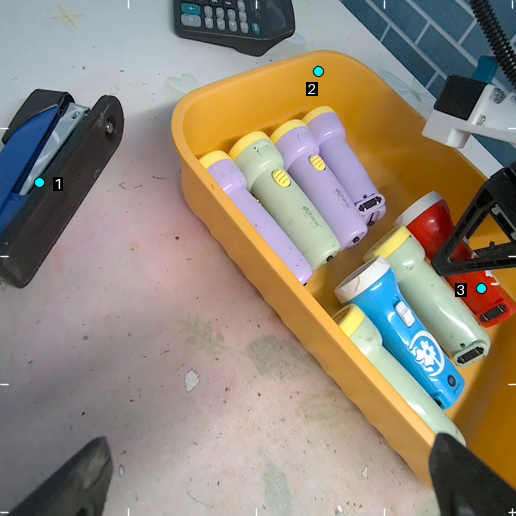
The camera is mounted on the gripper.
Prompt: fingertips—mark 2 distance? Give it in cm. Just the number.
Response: 32.5

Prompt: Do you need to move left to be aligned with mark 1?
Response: Yes

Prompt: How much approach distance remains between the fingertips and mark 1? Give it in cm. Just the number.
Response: 14.8

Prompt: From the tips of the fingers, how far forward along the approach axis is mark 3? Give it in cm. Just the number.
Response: 18.1

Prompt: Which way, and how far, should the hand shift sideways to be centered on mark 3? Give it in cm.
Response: right 18.7

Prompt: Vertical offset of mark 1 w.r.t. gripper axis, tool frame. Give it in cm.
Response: up 3.2

